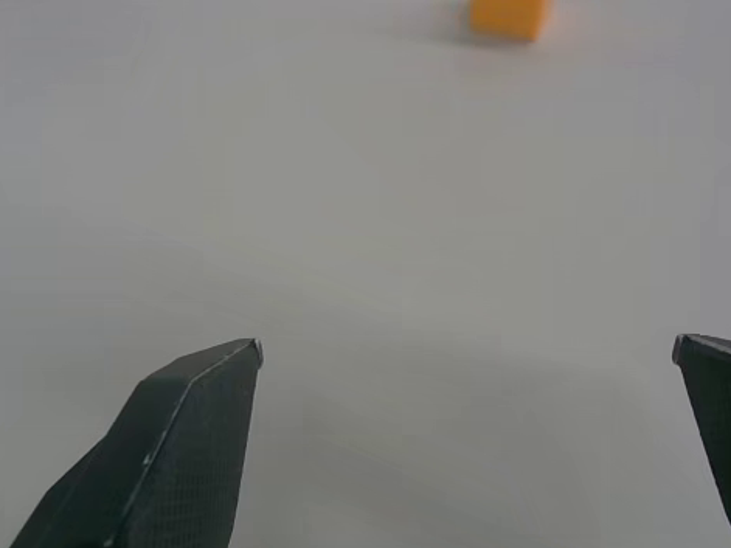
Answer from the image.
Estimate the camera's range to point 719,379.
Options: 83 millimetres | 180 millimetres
83 millimetres

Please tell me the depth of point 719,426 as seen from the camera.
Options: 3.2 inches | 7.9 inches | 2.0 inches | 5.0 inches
3.2 inches

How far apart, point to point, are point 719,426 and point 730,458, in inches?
0.2 inches.

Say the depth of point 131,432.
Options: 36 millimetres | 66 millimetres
66 millimetres

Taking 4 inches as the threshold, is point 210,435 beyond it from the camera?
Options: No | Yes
No

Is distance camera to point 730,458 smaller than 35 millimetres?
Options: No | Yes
No

